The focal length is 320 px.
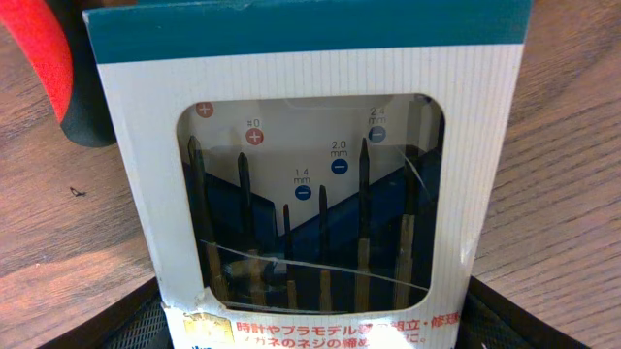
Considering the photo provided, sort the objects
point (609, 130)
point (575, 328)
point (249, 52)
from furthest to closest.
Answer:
point (575, 328)
point (609, 130)
point (249, 52)

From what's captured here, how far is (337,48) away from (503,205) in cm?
7.0

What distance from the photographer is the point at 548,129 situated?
0.270 ft

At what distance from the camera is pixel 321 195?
0.069m

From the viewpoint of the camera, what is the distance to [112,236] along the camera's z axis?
9.3 centimetres

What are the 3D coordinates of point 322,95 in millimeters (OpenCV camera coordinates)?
(3, -14, 56)

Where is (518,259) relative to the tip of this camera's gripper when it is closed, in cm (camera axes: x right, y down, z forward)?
(6.5, -0.8, 0.2)

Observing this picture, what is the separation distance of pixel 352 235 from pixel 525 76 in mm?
59

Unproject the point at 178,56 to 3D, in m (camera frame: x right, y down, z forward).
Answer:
(-0.023, -0.020, 0.054)

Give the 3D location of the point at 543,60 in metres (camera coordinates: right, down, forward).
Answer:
(0.058, -0.028, 0.076)

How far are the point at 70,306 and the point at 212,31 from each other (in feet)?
0.341

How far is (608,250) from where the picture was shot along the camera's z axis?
0.095m

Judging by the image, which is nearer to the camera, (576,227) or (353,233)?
(353,233)

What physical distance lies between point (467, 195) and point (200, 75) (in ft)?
0.183

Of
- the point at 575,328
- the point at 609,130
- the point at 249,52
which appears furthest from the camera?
the point at 575,328

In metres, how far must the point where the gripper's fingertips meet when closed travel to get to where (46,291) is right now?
0.084

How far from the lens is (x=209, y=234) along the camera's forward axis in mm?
69

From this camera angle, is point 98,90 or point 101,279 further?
point 101,279

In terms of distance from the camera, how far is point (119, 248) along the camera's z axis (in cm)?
9.4

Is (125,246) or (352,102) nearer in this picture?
(352,102)

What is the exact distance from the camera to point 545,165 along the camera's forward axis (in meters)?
0.086

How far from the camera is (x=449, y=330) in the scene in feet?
0.239

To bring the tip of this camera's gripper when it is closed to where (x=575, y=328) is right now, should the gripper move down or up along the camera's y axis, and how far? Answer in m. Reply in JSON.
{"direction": "down", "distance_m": 0.018}

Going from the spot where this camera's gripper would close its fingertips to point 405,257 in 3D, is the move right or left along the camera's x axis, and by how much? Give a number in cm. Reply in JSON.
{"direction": "right", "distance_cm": 2.2}

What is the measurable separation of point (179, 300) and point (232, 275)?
0.014m

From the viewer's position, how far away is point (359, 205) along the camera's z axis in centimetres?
6.9
